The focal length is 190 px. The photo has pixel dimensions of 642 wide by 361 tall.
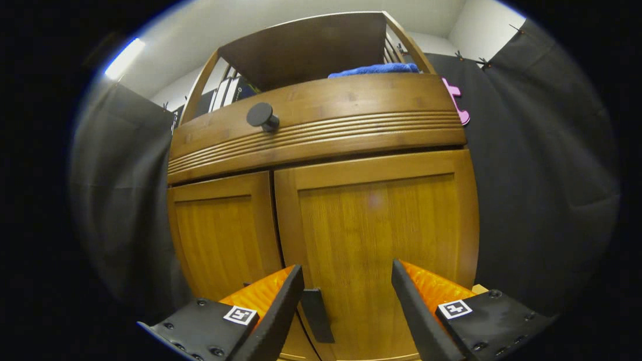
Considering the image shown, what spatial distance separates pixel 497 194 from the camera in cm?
52.3

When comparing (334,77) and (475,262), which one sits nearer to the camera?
(475,262)

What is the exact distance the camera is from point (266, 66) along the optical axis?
639 millimetres

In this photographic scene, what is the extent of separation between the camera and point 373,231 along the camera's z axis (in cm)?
21.9

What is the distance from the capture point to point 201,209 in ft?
0.929

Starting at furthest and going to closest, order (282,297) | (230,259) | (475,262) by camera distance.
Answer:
(230,259), (475,262), (282,297)

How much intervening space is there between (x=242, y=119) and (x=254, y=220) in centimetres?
19.6

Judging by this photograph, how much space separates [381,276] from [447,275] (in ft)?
0.322

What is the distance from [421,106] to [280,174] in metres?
0.237

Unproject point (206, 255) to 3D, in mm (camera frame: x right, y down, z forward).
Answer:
(-219, 153, 274)

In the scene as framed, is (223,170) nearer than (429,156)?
No

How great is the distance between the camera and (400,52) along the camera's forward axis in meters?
0.401

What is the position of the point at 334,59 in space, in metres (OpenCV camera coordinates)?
(0.039, -0.588, 0.643)

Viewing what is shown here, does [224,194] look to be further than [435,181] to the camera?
Yes

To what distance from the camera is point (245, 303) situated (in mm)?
83

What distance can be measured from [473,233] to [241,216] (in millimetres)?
337

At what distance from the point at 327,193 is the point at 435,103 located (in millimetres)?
227

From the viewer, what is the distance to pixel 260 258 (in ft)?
0.817

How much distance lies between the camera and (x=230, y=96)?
43.6 cm

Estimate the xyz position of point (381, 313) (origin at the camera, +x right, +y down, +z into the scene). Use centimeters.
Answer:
(8.3, 22.6, 20.1)

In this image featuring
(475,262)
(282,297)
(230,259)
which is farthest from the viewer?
(230,259)

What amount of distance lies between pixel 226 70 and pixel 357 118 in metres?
0.694

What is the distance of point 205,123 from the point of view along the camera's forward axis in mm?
316
